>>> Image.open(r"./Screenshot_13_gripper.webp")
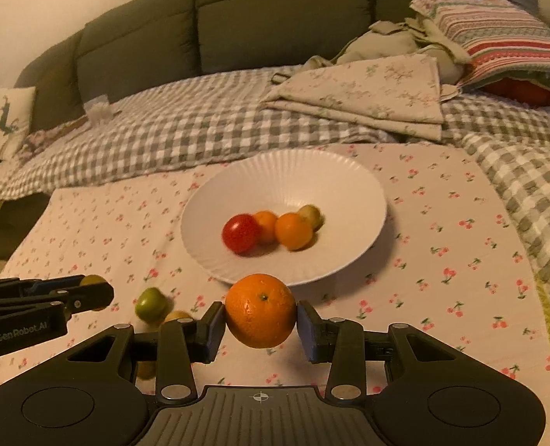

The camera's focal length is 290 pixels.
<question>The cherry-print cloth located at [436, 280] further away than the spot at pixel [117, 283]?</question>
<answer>No</answer>
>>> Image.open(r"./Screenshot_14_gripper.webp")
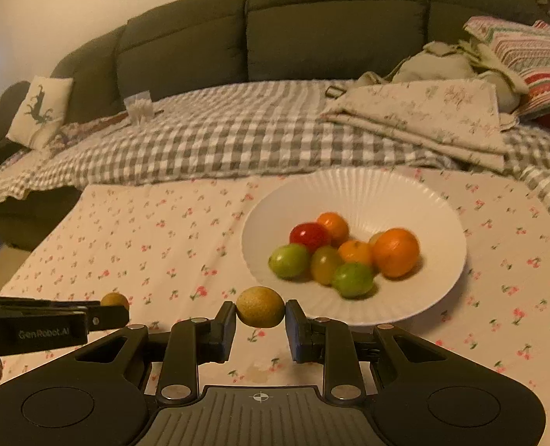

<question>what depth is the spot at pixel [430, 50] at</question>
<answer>578 millimeters</answer>
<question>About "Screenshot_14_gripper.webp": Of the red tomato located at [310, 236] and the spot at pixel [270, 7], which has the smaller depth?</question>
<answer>The red tomato located at [310, 236]</answer>
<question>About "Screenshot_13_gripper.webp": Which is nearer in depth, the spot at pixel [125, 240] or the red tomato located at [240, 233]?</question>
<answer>The red tomato located at [240, 233]</answer>
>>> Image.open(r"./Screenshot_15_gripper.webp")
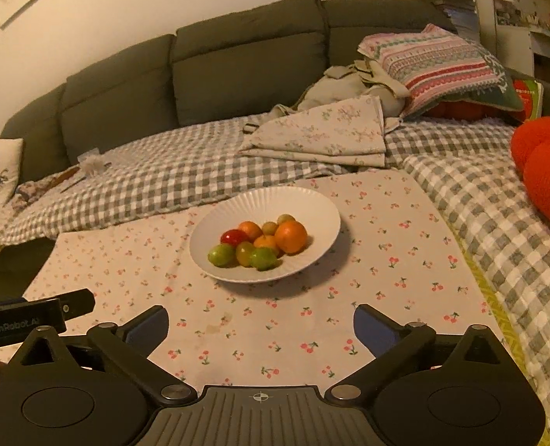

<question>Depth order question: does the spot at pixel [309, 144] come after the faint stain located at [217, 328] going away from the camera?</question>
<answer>Yes</answer>
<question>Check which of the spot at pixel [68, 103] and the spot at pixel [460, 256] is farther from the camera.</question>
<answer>The spot at pixel [68, 103]</answer>
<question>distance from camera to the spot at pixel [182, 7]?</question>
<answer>980 millimeters</answer>
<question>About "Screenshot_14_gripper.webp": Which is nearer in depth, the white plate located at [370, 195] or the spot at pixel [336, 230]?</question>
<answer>The spot at pixel [336, 230]</answer>
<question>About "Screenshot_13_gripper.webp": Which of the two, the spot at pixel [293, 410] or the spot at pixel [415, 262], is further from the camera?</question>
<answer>The spot at pixel [415, 262]</answer>
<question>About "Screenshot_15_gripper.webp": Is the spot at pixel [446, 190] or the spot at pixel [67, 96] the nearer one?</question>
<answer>The spot at pixel [446, 190]</answer>
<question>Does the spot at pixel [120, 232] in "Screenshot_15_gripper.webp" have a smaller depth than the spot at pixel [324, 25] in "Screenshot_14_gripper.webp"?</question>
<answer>Yes</answer>
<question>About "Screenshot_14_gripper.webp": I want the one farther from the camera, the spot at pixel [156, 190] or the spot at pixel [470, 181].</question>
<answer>The spot at pixel [156, 190]</answer>
